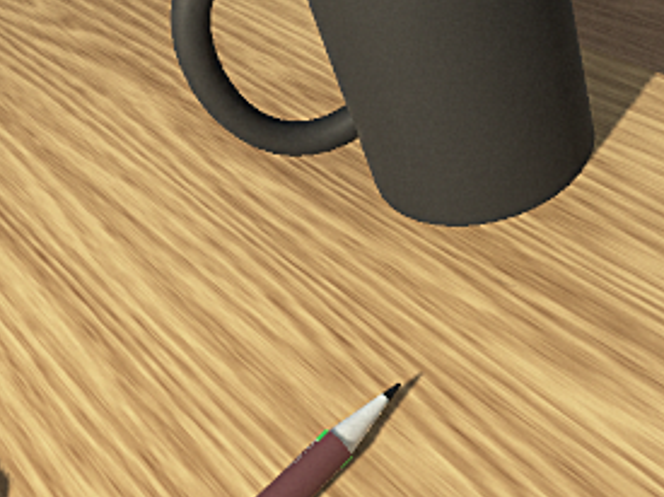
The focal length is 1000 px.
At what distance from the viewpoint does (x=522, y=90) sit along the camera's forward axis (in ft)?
0.81

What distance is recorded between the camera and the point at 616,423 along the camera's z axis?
0.21 m

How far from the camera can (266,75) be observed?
364 mm

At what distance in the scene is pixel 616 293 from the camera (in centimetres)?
23.9

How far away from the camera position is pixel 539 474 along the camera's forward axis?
210mm

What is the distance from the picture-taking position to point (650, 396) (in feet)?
0.70

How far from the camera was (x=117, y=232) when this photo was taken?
12.64 inches
